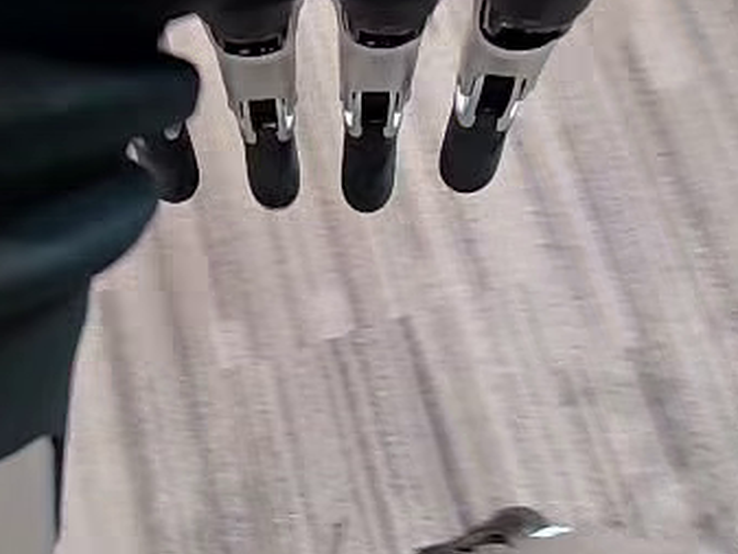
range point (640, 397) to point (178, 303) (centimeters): 40.1
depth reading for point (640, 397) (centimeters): 57.9
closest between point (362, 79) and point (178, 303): point (362, 79)
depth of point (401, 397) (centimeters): 58.0
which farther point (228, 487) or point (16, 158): point (228, 487)
